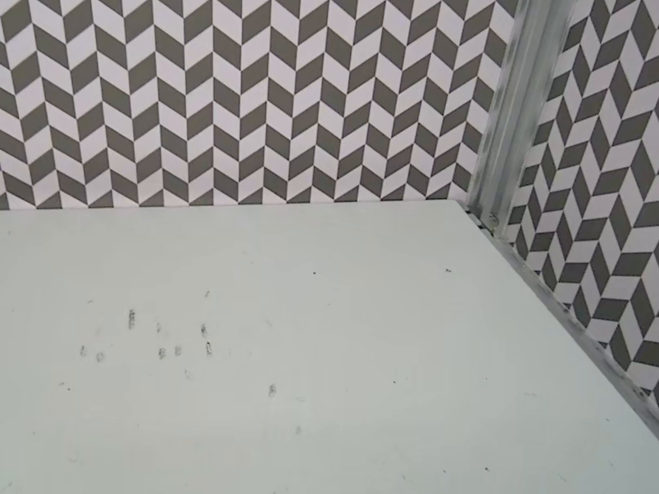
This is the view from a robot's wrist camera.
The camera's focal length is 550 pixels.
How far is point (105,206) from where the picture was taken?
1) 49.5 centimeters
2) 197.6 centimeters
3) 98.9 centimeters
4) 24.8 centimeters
1) 49.5 centimeters

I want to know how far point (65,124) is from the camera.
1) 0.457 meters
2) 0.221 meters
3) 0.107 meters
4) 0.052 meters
1) 0.457 meters

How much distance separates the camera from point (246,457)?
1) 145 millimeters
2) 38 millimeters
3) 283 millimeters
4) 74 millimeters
3) 283 millimeters

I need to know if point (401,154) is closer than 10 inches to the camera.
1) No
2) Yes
1) No

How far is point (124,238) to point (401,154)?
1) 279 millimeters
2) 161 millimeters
1) 279 millimeters

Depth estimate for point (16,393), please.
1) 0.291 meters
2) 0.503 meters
1) 0.291 meters

